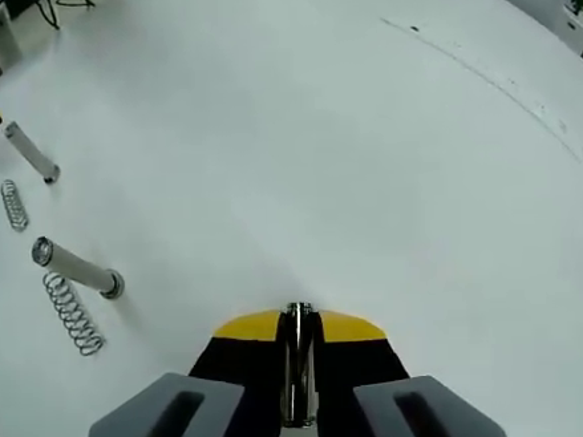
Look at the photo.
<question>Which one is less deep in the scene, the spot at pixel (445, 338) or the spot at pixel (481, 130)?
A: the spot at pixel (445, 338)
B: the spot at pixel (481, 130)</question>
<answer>A</answer>
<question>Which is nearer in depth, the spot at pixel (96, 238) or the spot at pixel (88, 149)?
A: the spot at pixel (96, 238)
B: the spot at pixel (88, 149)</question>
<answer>A</answer>
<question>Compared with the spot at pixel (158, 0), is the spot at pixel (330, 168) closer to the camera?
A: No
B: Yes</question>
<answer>B</answer>
